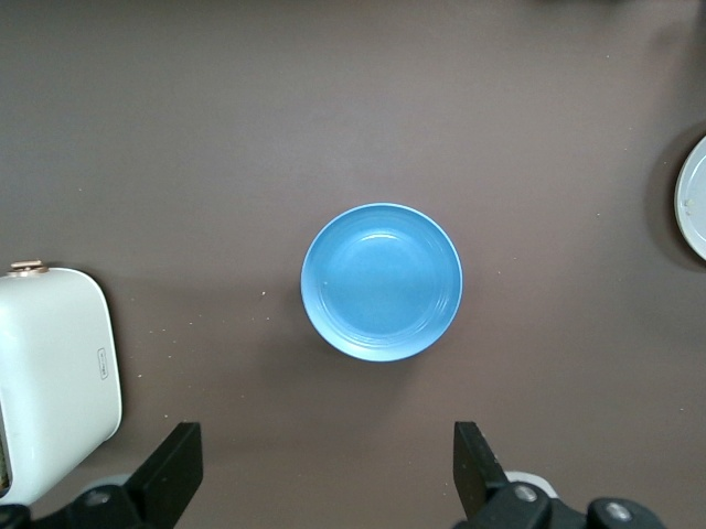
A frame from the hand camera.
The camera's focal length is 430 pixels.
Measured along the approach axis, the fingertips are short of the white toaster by 10.4 inches.
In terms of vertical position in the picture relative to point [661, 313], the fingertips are further down.
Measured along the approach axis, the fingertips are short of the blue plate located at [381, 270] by 15.0 inches.
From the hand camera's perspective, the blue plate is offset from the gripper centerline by 1.1 inches up.
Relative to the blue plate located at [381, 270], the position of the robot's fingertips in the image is lower.
